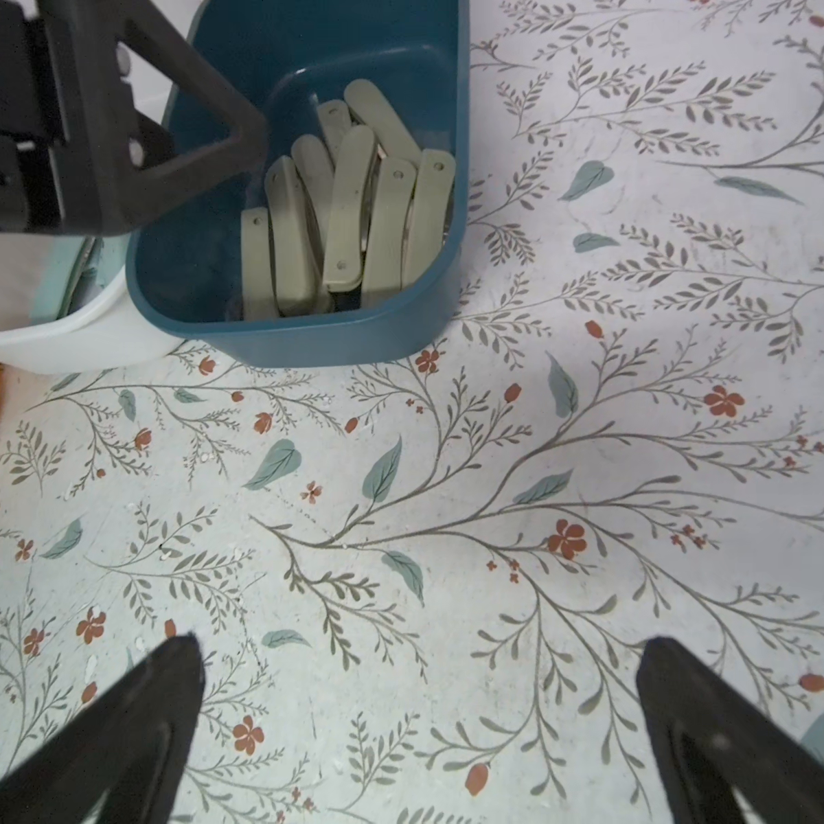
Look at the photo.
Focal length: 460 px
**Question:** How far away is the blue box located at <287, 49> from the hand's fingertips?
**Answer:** 0.369 metres from the fingertips.

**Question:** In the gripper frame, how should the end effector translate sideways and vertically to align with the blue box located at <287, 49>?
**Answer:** Shift 0.096 metres to the left and 0.150 metres up.

